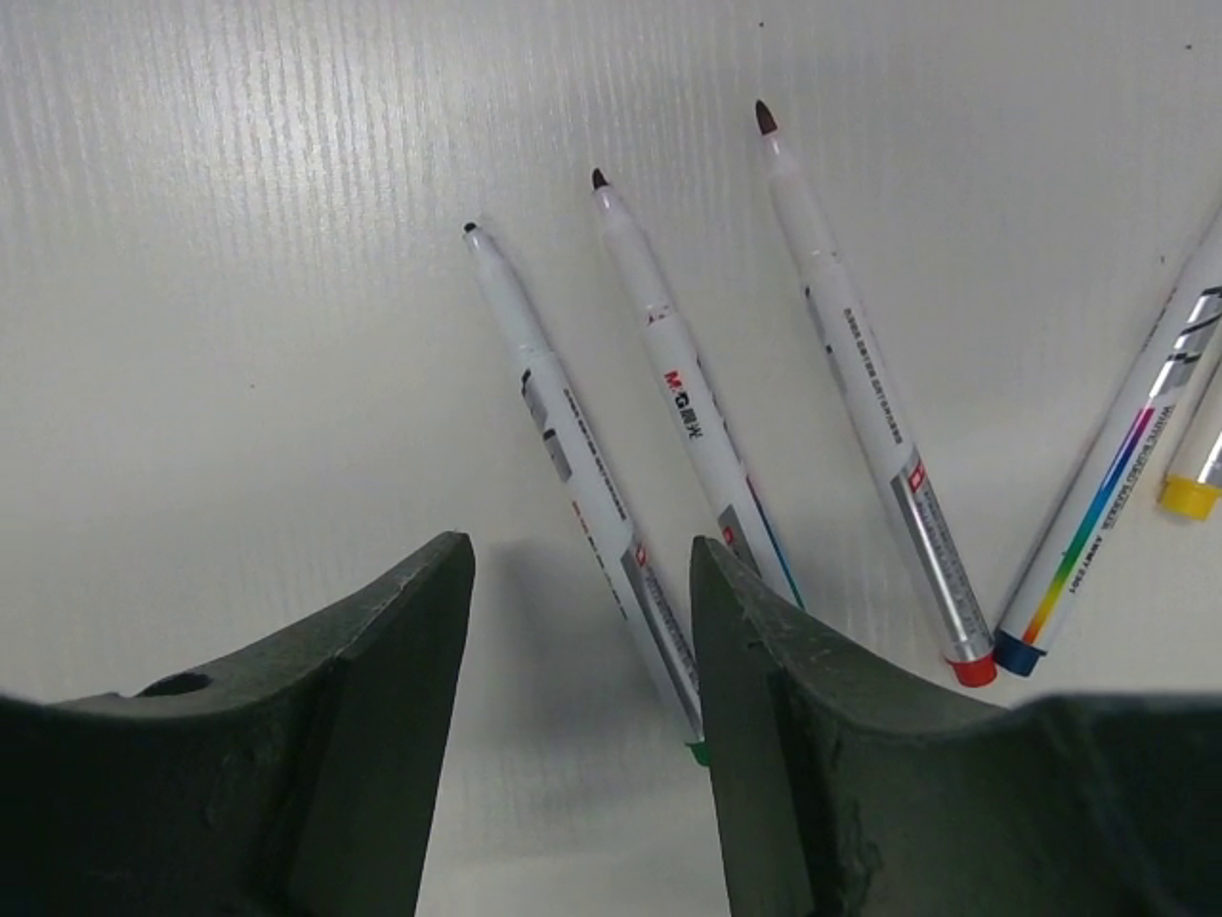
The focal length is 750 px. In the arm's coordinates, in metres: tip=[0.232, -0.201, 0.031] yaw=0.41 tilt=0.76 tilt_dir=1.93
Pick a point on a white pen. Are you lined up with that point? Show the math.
White pen: at (884, 434)
Going straight down, the gripper lands at: (612, 540)
Error right in the picture ≈ 0.057 m
Error up in the picture ≈ 0.023 m
Picture right, in the arm's axes = (cos(yaw), sin(yaw)) = (cos(0.41), sin(0.41)) = (0.917, 0.399)
Picture up, in the arm's axes = (-sin(yaw), cos(yaw)) = (-0.399, 0.917)
Move = error right × picture right + error up × picture up = 0.057 × (0.917, 0.399) + 0.023 × (-0.399, 0.917) = (0.043, 0.044) m
New position = tip + move = (0.232, -0.201) + (0.043, 0.044) = (0.275, -0.157) m
Length of the move = √(0.043² + 0.044²) = 0.062 m
Lined up (within 0.02 m)? 0.062 ≥ 0.02, so no
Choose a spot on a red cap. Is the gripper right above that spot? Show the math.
Red cap: at (974, 673)
Going straight down, the gripper lands at: (612, 540)
Error right in the picture ≈ 0.080 m
Error up in the picture ≈ -0.031 m
Picture right, in the arm's axes = (cos(yaw), sin(yaw)) = (cos(0.41), sin(0.41)) = (0.917, 0.399)
Picture up, in the arm's axes = (-sin(yaw), cos(yaw)) = (-0.399, 0.917)
Move = error right × picture right + error up × picture up = 0.080 × (0.917, 0.399) + (-0.031) × (-0.399, 0.917) = (0.086, 0.003) m
New position = tip + move = (0.232, -0.201) + (0.086, 0.003) = (0.318, -0.198) m
Length of the move = √(0.086² + 0.003²) = 0.086 m
Lined up (within 0.02 m)? 0.086 ≥ 0.02, so no
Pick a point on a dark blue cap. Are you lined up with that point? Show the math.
Dark blue cap: at (1016, 658)
Going straight down, the gripper lands at: (612, 540)
Error right in the picture ≈ 0.090 m
Error up in the picture ≈ -0.027 m
Picture right, in the arm's axes = (cos(yaw), sin(yaw)) = (cos(0.41), sin(0.41)) = (0.917, 0.399)
Picture up, in the arm's axes = (-sin(yaw), cos(yaw)) = (-0.399, 0.917)
Move = error right × picture right + error up × picture up = 0.090 × (0.917, 0.399) + (-0.027) × (-0.399, 0.917) = (0.093, 0.011) m
New position = tip + move = (0.232, -0.201) + (0.093, 0.011) = (0.325, -0.190) m
Length of the move = √(0.093² + 0.011²) = 0.094 m
Lined up (within 0.02 m)? 0.094 ≥ 0.02, so no
